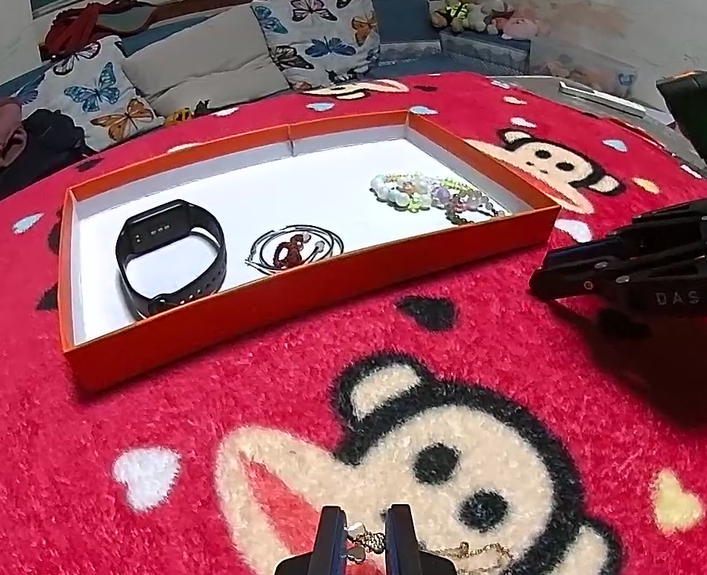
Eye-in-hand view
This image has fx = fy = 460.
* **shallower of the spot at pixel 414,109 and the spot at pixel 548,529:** the spot at pixel 548,529
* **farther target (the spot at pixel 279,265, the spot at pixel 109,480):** the spot at pixel 279,265
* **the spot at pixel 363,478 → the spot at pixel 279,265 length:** 14.0 cm
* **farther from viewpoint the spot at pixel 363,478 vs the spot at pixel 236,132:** the spot at pixel 236,132
